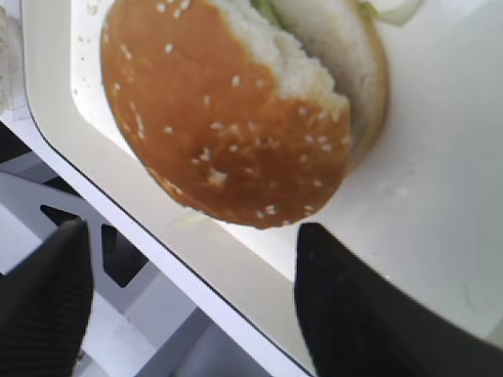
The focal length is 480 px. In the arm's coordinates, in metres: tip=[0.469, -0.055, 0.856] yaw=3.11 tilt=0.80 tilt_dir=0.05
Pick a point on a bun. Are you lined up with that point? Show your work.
Bun: at (233, 118)
Going straight down, the gripper lands at: (279, 203)
Error right in the picture ≈ -0.010 m
Error up in the picture ≈ 0.028 m
Picture right, in the arm's axes = (cos(yaw), sin(yaw)) = (cos(3.11), sin(3.11)) = (-1.000, 0.032)
Picture up, in the arm's axes = (-sin(yaw), cos(yaw)) = (-0.032, -1.000)
Move = error right * picture right + error up * picture up = -0.010 * (-1.000, 0.032) + 0.028 * (-0.032, -1.000) = (0.009, -0.028) m
New position = tip + move = (0.469, -0.055) + (0.009, -0.028) = (0.478, -0.083) m
Length of the move = sqrt(0.009^2 + (-0.028)^2) = 0.029 m
Lined up (within 0.02 m)? 0.029 >= 0.02, so no
